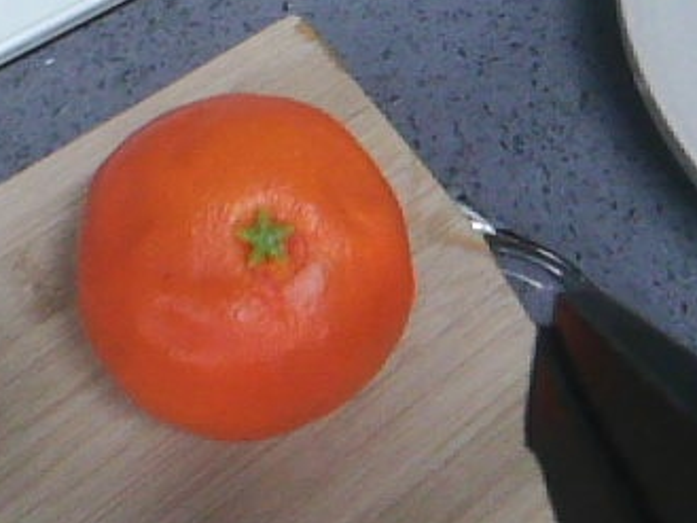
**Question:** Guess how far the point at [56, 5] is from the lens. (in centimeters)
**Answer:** About 27.6 centimeters

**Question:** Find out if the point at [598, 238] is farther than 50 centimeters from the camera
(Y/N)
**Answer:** N

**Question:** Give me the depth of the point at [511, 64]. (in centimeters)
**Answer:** About 30.2 centimeters

